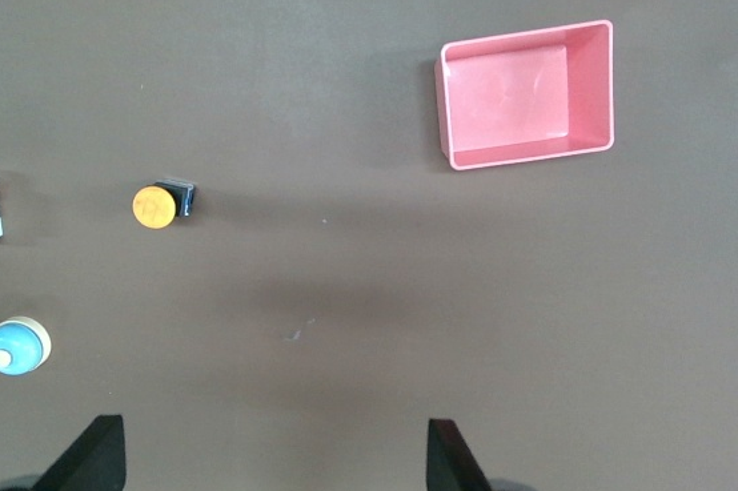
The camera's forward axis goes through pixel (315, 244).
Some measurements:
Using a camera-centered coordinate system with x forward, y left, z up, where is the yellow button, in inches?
[18.5, 5.8, 1.4]
